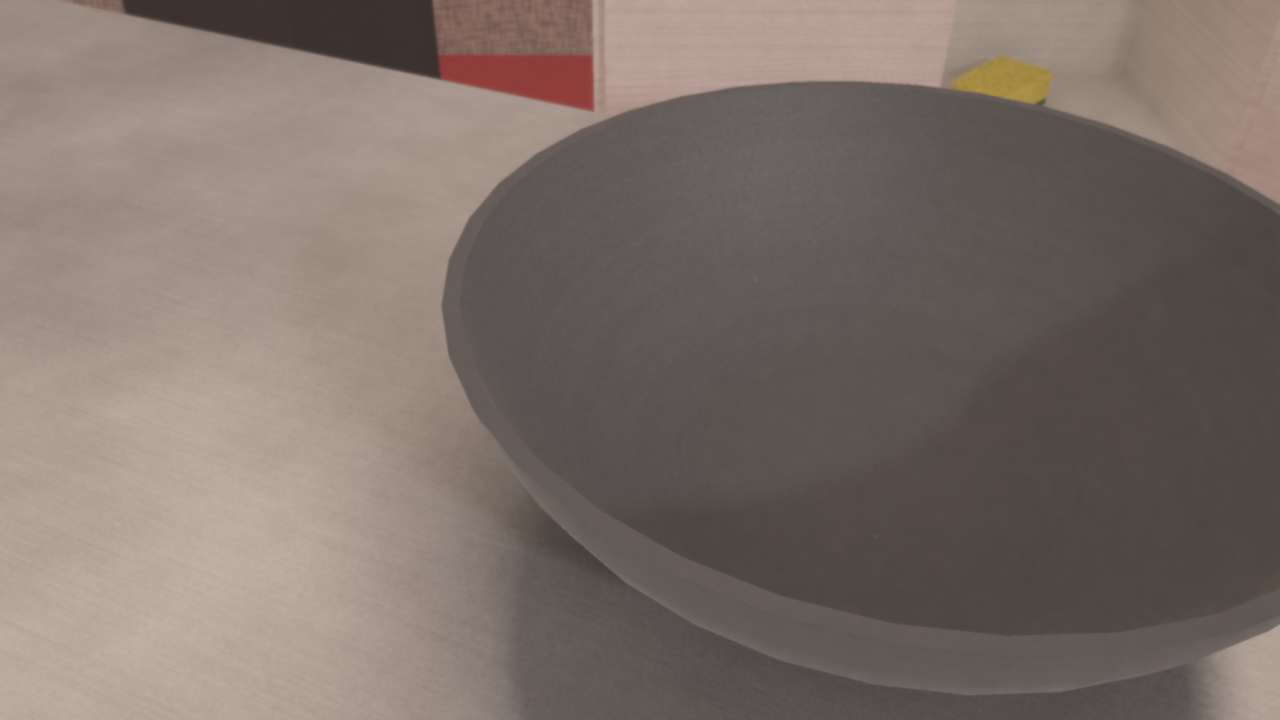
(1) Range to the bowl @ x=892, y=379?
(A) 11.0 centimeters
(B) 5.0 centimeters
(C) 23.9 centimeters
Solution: (C) 23.9 centimeters
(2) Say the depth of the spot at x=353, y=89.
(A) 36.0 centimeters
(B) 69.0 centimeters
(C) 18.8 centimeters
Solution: (A) 36.0 centimeters
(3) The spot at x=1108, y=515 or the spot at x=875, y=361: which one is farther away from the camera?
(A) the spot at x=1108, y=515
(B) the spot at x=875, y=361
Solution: (B) the spot at x=875, y=361
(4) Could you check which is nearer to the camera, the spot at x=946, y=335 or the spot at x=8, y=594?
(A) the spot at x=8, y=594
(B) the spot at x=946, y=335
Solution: (A) the spot at x=8, y=594
